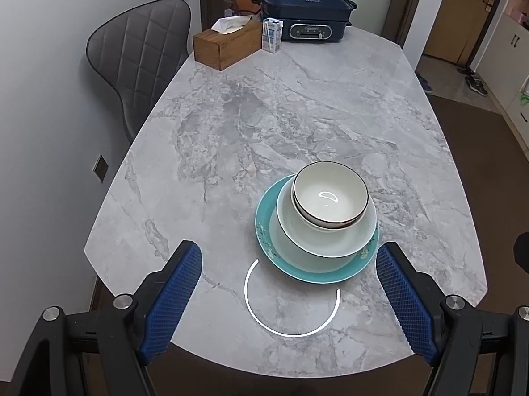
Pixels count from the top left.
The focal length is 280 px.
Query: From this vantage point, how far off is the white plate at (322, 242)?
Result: 387mm
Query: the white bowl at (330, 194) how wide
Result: 115mm
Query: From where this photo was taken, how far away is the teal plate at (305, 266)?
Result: 404mm
